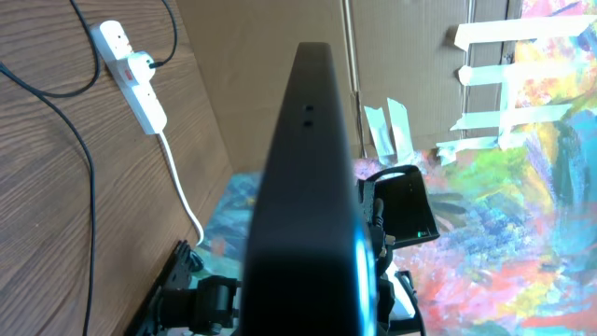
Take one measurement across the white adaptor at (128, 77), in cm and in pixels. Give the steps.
True span ≈ 6.5 cm
Edges: (117, 84), (149, 66)
Span in the image = √((149 − 117)² + (84 − 66)²) = 37 px
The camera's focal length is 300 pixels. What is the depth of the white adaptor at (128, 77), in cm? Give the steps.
Depth = focal length × true span ÷ span in the image = 300 × 6.5 ÷ 37 = 52.7 cm
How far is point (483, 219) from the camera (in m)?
1.087
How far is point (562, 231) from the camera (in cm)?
109.3
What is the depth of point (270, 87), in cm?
89.3
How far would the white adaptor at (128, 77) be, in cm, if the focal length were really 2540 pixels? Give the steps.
Depth = focal length × true span ÷ span in the image = 2540 × 6.5 ÷ 37 = 446.2 cm
